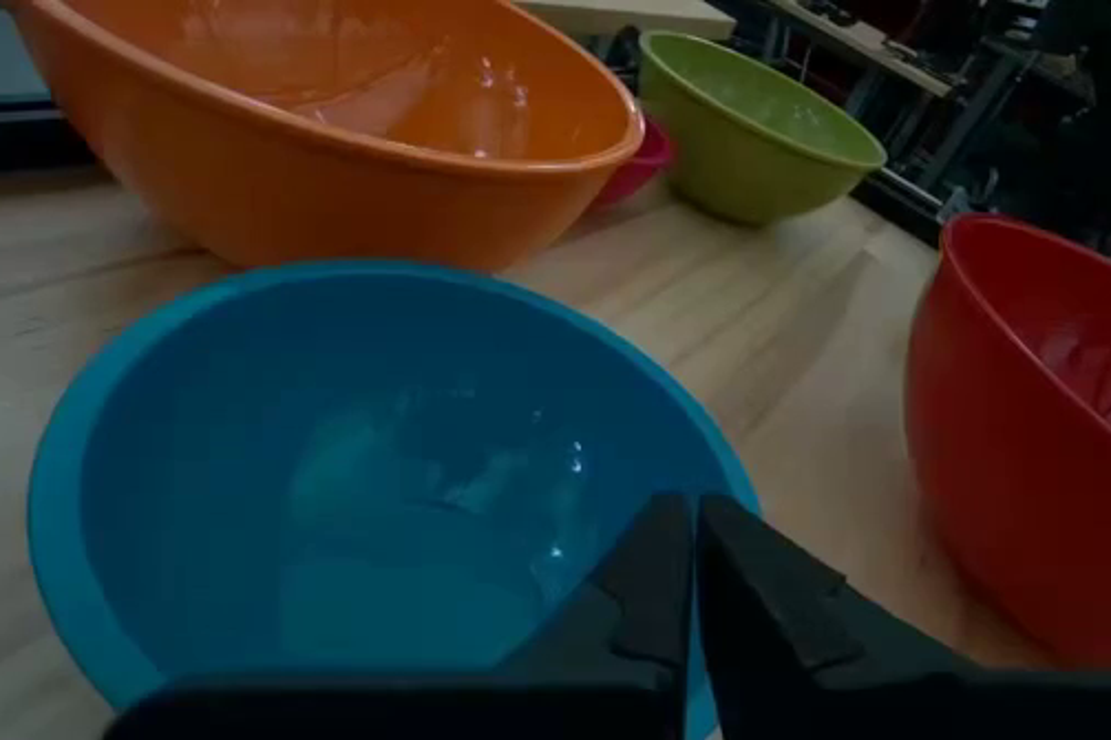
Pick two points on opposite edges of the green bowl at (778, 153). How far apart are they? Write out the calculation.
True span ≈ 15.1 cm
Edges: (641, 91), (844, 192)
Apparent span = sqrt((844 - 641)^2 + (192 - 91)^2) = 227 px
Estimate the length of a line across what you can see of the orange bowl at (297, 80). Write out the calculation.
True span ≈ 17.7 cm
Edges: (82, 134), (641, 134)
Apparent span = 641 - 82 = 559 px
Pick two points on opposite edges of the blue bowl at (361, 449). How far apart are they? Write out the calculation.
True span ≈ 14.8 cm
Edges: (30, 506), (715, 430)
Apparent span = sqrt((715 - 30)^2 + (506 - 430)^2) = 689 px
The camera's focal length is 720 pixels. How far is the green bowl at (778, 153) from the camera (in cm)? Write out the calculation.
Distance = focal length * true span / apparent span = 720 * 15.1 / 227 = 47.9 cm
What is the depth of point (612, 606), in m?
0.069
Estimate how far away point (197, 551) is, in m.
0.167
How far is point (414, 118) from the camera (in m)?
0.346
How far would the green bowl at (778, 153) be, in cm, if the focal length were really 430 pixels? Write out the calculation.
Distance = focal length * true span / apparent span = 430 * 15.1 / 227 = 28.6 cm
